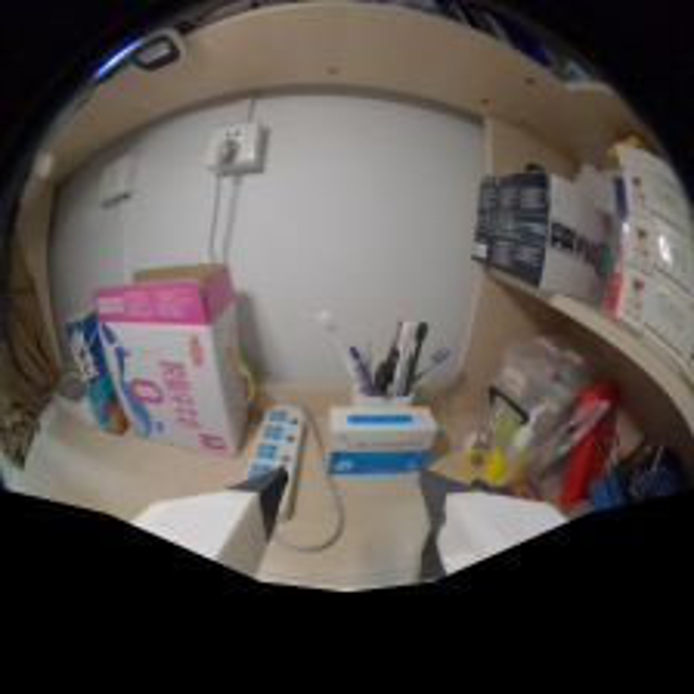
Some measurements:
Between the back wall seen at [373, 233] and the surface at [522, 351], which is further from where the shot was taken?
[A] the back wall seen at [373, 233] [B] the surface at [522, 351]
A

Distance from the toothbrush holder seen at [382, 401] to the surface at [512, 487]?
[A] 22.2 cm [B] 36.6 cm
A

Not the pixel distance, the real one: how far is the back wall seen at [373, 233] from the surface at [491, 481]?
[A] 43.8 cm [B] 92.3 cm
A

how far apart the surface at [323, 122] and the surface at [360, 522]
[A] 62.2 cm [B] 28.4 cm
A

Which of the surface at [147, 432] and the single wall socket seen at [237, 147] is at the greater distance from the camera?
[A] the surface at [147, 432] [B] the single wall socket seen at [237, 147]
A

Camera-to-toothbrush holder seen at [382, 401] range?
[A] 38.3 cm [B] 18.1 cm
A

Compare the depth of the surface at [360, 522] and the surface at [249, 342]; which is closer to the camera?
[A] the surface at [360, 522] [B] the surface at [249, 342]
A

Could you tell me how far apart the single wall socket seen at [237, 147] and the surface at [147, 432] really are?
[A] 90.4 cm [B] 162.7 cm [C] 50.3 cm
C

